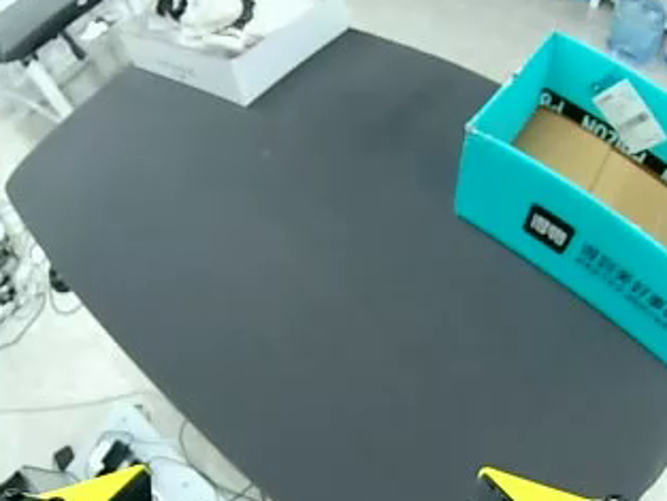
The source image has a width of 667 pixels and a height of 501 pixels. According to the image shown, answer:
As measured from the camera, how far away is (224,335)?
1.751 ft

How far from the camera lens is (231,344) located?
52.7 cm

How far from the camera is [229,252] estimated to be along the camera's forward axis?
0.59 meters

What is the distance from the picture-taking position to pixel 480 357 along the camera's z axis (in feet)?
1.59

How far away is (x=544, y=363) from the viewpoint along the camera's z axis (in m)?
0.47

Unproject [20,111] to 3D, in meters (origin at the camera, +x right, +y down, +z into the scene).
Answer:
(-2.007, -0.993, 2.340)

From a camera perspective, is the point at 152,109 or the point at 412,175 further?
the point at 152,109

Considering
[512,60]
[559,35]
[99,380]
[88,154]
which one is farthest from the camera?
[512,60]

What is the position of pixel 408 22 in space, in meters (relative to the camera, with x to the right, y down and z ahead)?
(0.401, -1.238, 2.191)

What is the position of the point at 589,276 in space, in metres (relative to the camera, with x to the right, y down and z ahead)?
(0.297, 0.020, 0.464)

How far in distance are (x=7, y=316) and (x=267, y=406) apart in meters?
1.66

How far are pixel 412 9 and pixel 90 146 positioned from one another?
209.6cm

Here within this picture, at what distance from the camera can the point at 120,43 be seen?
256.3cm

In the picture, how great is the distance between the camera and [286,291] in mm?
554

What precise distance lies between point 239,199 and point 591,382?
52.5cm

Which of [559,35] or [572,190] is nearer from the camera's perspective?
[572,190]

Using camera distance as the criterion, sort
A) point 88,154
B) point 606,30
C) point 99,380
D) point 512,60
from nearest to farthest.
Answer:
point 88,154, point 99,380, point 512,60, point 606,30

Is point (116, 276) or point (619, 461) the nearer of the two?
point (619, 461)

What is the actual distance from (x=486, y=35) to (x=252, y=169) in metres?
1.97

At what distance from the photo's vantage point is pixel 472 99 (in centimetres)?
69.9

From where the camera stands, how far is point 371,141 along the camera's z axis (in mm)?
667

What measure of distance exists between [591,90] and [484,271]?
34.3 centimetres

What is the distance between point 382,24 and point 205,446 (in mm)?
2142
